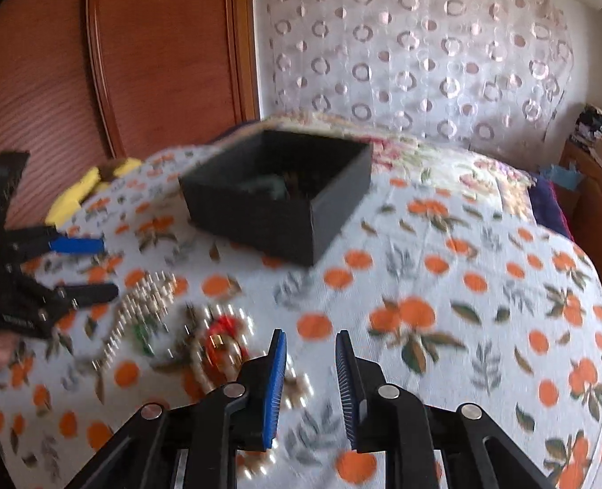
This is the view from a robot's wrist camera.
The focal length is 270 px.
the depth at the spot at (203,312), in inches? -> Around 6.8 in
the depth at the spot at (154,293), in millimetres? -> Around 187 mm
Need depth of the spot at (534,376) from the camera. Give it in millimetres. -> Around 113 mm
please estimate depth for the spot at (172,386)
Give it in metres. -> Around 0.133 m
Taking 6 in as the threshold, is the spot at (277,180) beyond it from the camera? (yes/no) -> Yes
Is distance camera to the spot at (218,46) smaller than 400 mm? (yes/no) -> No
